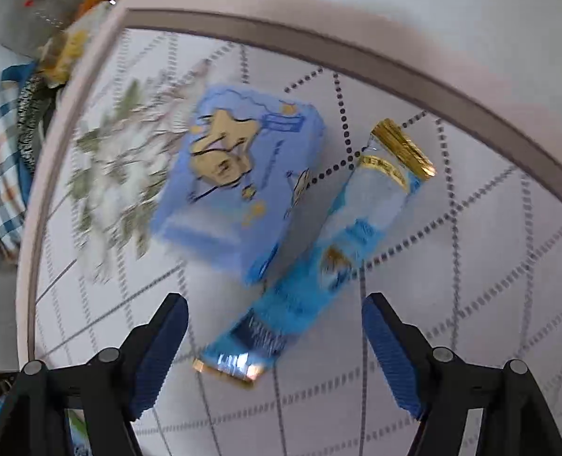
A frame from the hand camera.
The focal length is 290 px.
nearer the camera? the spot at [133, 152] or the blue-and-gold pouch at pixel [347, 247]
The blue-and-gold pouch at pixel [347, 247].
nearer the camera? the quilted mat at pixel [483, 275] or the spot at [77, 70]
The quilted mat at pixel [483, 275].
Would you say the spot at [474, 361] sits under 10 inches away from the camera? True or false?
True.
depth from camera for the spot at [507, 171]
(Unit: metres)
0.113 metres.
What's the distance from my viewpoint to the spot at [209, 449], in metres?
0.159 metres.
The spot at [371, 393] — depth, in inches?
5.2 inches.
